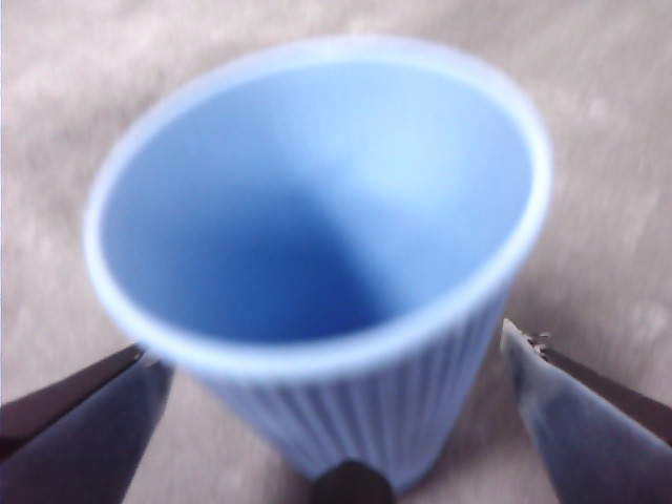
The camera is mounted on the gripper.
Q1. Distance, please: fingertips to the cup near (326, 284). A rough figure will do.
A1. 26 mm

